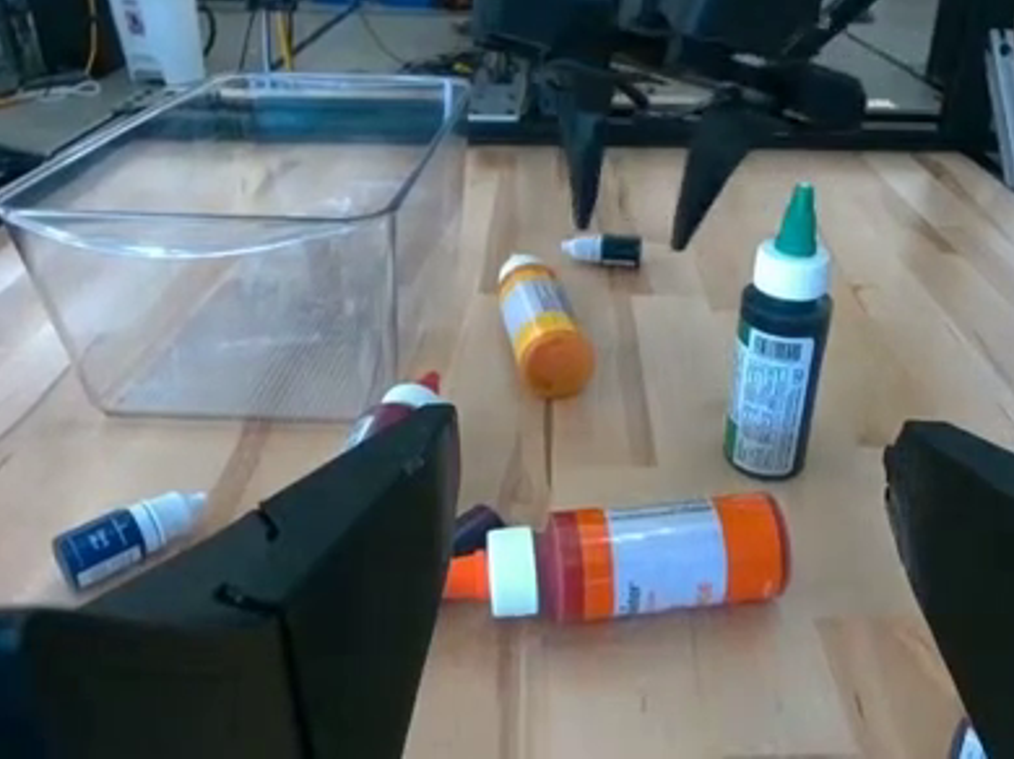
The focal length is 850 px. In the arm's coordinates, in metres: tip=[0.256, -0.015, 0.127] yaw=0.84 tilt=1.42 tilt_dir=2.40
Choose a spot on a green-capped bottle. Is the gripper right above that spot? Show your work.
Green-capped bottle: pixel (786, 300)
Spot straight below the gripper: below the picture
Gap right in the picture ≈ 0.061 m
Gap up in the picture ≈ 0.196 m
Picture right, in the arm's axes = (cos(yaw), sin(yaw)) = (cos(0.84), sin(0.84)) = (0.667, 0.745)
Picture up, in the arm's axes = (-sin(yaw), cos(yaw)) = (-0.745, 0.667)
Move = gap right · picture right + gap up · picture up = 0.061 · (0.667, 0.745) + 0.196 · (-0.745, 0.667) = (-0.105, 0.176) m
New position = tip + move = (0.256, -0.015) + (-0.105, 0.176) = (0.151, 0.161) m
Length of the move = √((-0.105)² + 0.176²) = 0.205 m
Lined up (within 0.02 m)? 0.205 ≥ 0.02, so no
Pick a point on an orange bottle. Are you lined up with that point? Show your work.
Orange bottle: pixel (653, 560)
Spot straight below the gripper: below the picture
Gap right in the picture ≈ 0.010 m
Gap up in the picture ≈ 0.113 m
Picture right, in the arm's axes = (cos(yaw), sin(yaw)) = (cos(0.84), sin(0.84)) = (0.667, 0.745)
Picture up, in the arm's axes = (-sin(yaw), cos(yaw)) = (-0.745, 0.667)
Move = gap right · picture right + gap up · picture up = 0.010 · (0.667, 0.745) + 0.113 · (-0.745, 0.667) = (-0.078, 0.083) m
New position = tip + move = (0.256, -0.015) + (-0.078, 0.083) = (0.178, 0.068) m
Length of the move = √((-0.078)² + 0.083²) = 0.114 m
Lined up (within 0.02 m)? 0.114 ≥ 0.02, so no
